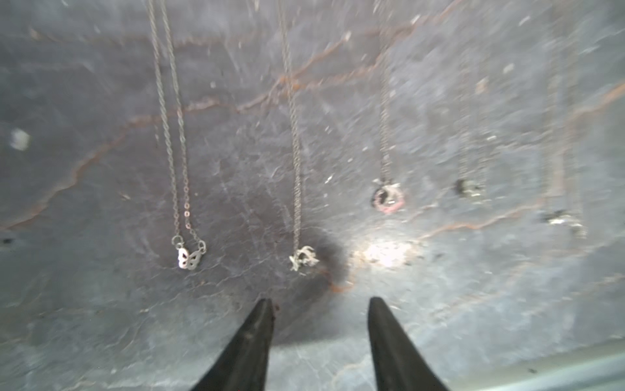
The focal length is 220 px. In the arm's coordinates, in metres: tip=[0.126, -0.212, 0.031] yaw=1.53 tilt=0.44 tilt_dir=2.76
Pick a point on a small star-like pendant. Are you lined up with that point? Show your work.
Small star-like pendant: at (303, 259)
Spot straight below the gripper: (309, 288)
Offset right in the image ≈ -0.003 m
Offset up in the image ≈ 0.015 m
Image right, in the arm's axes = (cos(yaw), sin(yaw)) = (cos(1.53), sin(1.53)) = (0.041, 0.999)
Image up, in the arm's axes = (-sin(yaw), cos(yaw)) = (-0.999, 0.041)
Move = offset right × image right + offset up × image up = -0.003 × (0.041, 0.999) + 0.015 × (-0.999, 0.041) = (-0.015, -0.002) m
Target = tip + move = (0.126, -0.212) + (-0.015, -0.002) = (0.111, -0.214) m
Distance to move = √((-0.015)² + (-0.002)²) = 0.015 m
Lined up (within 0.02 m)? 0.015 < 0.02, so yes
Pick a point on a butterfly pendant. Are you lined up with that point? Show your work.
Butterfly pendant: at (189, 259)
Spot straight below the gripper: (309, 288)
Offset right in the image ≈ -0.058 m
Offset up in the image ≈ 0.019 m
Image right, in the arm's axes = (cos(yaw), sin(yaw)) = (cos(1.53), sin(1.53)) = (0.041, 0.999)
Image up, in the arm's axes = (-sin(yaw), cos(yaw)) = (-0.999, 0.041)
Move = offset right × image right + offset up × image up = -0.058 × (0.041, 0.999) + 0.019 × (-0.999, 0.041) = (-0.021, -0.057) m
Target = tip + move = (0.126, -0.212) + (-0.021, -0.057) = (0.105, -0.269) m
Distance to move = √((-0.021)² + (-0.057)²) = 0.061 m
Lined up (within 0.02 m)? 0.061 ≥ 0.02, so no
